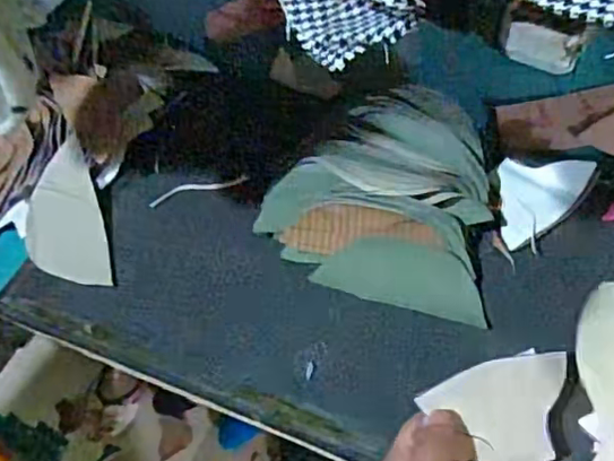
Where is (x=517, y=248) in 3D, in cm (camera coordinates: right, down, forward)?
(13.7, 1.1, 40.4)

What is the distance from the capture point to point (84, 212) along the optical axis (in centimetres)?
46.7

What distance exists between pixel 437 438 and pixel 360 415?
83mm

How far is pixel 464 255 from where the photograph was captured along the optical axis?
39.2cm

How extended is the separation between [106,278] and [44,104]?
14.4cm

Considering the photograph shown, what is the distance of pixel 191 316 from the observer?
0.42 m

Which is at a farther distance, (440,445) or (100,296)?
(100,296)

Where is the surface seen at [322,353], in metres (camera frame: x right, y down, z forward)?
(0.010, 0.074, 0.387)

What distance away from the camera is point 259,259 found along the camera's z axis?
1.437 feet

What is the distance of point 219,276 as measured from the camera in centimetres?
43.7

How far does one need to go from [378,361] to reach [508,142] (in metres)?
0.20

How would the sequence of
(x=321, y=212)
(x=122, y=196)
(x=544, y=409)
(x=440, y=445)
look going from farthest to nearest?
(x=122, y=196) > (x=321, y=212) > (x=544, y=409) > (x=440, y=445)

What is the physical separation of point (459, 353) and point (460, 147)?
0.13 metres

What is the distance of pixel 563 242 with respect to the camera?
15.76 inches

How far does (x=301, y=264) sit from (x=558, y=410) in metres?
0.18

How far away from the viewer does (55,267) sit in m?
0.45

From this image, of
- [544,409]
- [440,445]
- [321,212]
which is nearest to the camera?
[440,445]

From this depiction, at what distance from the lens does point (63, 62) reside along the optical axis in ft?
1.67

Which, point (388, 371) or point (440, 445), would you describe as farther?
point (388, 371)

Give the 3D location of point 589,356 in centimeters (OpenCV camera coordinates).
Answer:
(14.3, 6.4, 30.7)

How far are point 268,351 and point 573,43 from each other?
0.33 meters

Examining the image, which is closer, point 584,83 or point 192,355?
point 192,355

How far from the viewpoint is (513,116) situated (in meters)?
0.49
